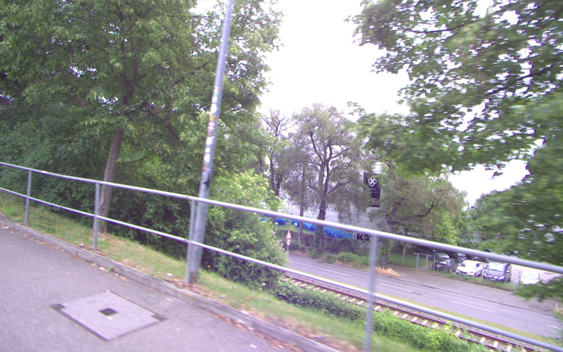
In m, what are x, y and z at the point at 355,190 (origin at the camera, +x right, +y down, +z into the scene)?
(7.91, 1.54, 35.62)

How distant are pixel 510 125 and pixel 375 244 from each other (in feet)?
150

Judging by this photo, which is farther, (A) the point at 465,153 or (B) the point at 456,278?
(B) the point at 456,278

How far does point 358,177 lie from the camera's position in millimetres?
38466

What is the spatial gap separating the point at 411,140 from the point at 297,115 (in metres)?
32.7

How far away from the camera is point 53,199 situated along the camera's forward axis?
25.2 ft

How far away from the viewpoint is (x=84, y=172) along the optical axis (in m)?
8.31

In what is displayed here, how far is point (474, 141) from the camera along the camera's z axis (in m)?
3.80

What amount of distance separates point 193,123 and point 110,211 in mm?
3393

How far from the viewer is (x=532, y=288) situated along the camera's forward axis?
2903cm

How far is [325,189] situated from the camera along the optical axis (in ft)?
126

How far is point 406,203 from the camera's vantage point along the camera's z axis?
32575 millimetres

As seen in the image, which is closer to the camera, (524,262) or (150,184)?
(524,262)

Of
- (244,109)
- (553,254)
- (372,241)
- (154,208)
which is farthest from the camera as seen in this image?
(372,241)

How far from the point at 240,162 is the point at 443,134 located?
4.61 m

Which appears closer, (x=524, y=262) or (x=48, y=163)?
(x=524, y=262)

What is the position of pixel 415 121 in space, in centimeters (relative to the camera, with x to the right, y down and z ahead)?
(181, -70, 446)

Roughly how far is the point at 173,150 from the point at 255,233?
4525mm

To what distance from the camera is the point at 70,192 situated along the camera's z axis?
8.09m

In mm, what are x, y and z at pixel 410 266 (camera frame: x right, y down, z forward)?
(14286, 9579, 36280)

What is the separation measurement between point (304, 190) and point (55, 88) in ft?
104

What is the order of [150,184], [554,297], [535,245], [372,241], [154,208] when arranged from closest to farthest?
[535,245] → [154,208] → [150,184] → [554,297] → [372,241]

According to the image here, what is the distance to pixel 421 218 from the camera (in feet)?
111
